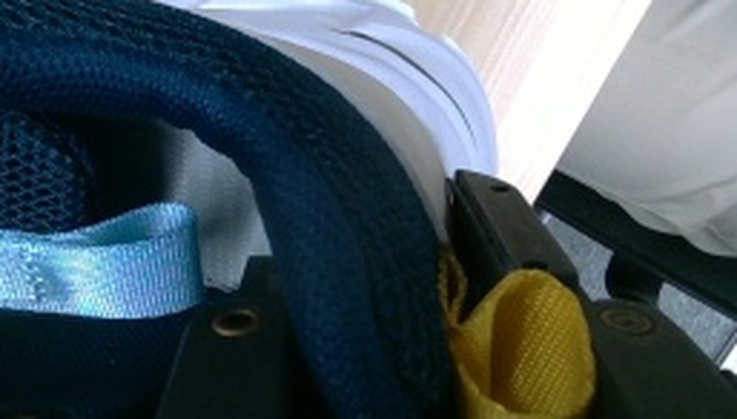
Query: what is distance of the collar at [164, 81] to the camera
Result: I'd estimate 7.3 cm.
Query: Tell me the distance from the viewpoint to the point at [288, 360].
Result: The camera is 7.0 cm from the point at [288, 360].
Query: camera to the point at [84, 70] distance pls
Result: About 7.2 cm from the camera.
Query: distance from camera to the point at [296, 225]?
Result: 7.3 cm.
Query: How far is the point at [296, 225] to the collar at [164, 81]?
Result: The distance is about 2.3 cm.
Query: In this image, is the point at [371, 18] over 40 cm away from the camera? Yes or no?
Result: no
